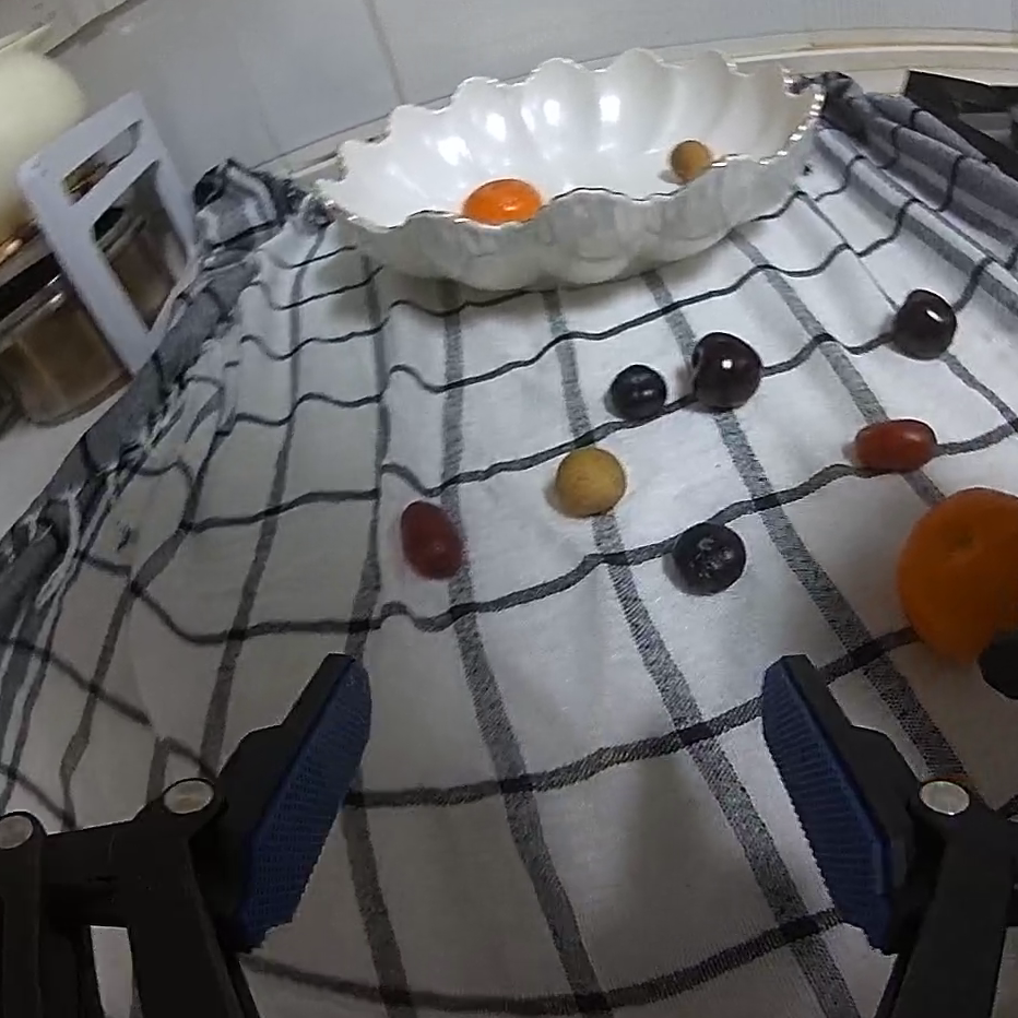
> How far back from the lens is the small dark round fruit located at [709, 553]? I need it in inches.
It's 7.6 inches away.
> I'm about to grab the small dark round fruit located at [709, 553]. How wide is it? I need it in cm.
2.1 centimeters
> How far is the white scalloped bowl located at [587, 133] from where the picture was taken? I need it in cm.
Close to 43.1 centimeters.
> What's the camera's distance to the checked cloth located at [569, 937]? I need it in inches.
Somewhere near 5.4 inches.
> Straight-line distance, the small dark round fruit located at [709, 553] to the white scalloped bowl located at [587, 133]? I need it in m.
It comes to 0.362 meters.
